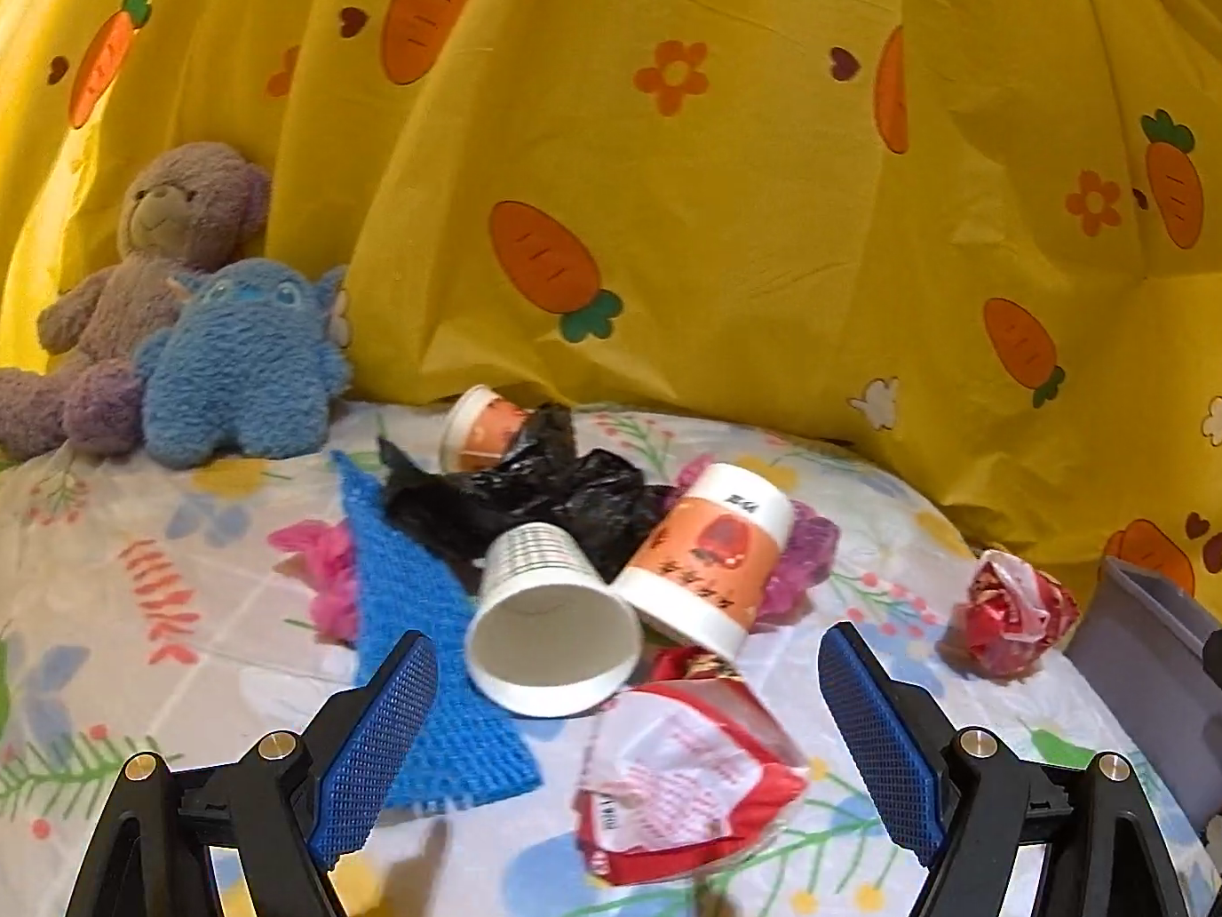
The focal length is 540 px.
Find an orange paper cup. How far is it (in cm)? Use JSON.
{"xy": [707, 563], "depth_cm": 23.0}
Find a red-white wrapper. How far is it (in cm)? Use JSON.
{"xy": [680, 772], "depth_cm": 17.1}
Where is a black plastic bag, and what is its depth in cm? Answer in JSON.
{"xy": [529, 497], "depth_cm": 31.5}
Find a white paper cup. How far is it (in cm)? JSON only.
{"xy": [547, 630], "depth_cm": 21.0}
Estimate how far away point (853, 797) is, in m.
0.199
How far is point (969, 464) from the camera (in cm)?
58.2
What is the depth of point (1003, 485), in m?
0.589
